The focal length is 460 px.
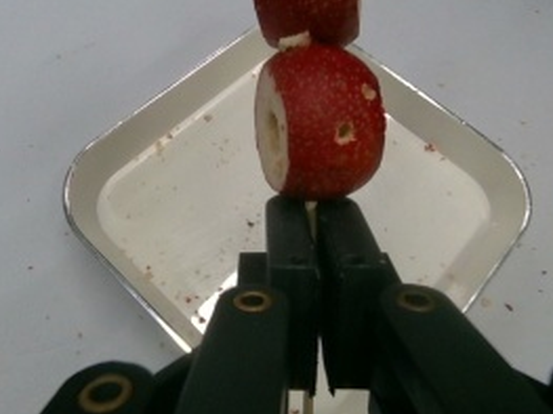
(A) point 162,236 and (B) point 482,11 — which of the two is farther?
(B) point 482,11

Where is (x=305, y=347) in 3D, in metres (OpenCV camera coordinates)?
(0.005, 0.023, 0.076)

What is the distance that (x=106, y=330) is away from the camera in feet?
0.56

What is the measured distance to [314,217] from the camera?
0.308 feet

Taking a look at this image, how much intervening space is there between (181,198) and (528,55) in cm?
20.6

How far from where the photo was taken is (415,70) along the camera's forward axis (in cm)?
24.2

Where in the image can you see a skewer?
[308,408]

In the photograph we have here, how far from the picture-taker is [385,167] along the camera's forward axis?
0.21 m

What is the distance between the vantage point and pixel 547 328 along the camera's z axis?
187mm

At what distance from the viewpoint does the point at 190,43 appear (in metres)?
0.23

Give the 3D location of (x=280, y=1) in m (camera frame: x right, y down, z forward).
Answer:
(0.001, -0.039, 0.087)

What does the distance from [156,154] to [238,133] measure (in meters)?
0.04

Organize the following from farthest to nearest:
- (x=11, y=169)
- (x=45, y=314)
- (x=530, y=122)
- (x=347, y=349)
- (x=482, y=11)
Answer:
1. (x=482, y=11)
2. (x=530, y=122)
3. (x=11, y=169)
4. (x=45, y=314)
5. (x=347, y=349)

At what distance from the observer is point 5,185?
0.19 meters

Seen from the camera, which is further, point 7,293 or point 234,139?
point 234,139

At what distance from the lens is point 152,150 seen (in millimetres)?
202

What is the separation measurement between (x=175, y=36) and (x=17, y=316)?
15.3cm

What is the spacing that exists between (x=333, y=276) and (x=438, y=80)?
194mm
